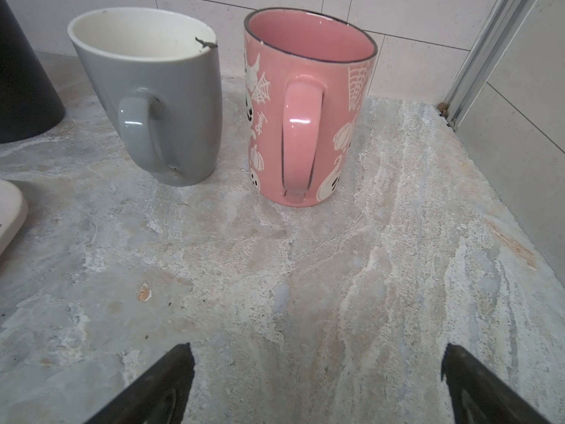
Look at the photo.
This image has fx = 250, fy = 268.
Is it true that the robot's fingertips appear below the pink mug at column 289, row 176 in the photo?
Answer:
Yes.
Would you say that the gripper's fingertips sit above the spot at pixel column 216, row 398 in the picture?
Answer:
Yes.
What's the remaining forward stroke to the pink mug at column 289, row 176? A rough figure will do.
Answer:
Around 0.08 m to go.
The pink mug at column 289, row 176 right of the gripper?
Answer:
no
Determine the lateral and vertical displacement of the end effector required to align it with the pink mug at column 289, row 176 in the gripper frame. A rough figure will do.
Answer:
Move 0.01 m left and 0.04 m up.
